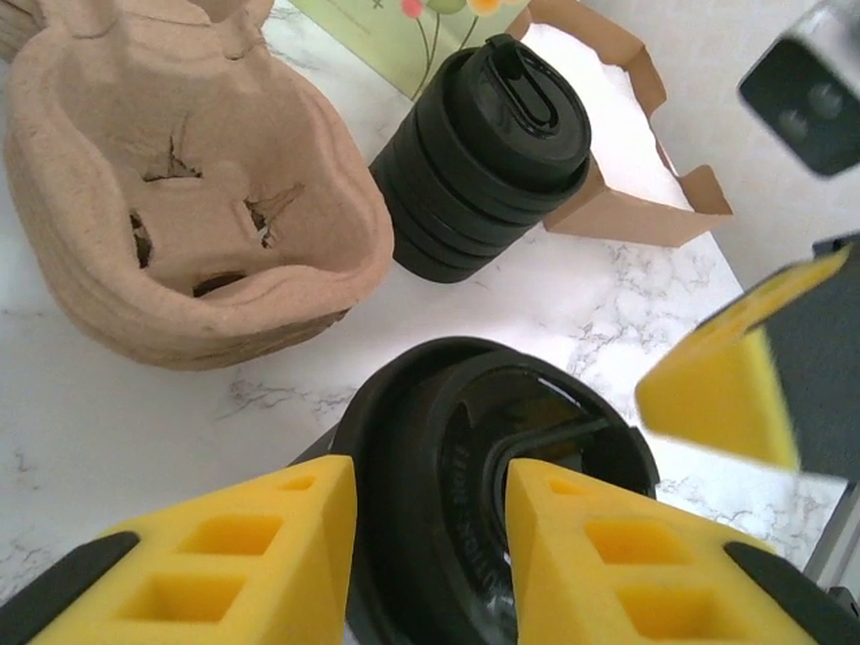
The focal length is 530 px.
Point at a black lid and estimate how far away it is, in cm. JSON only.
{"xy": [515, 113], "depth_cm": 23.4}
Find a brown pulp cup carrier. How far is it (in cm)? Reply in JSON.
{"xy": [202, 207], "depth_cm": 19.6}
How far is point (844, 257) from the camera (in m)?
0.13
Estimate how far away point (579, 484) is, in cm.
8.0
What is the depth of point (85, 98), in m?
0.15
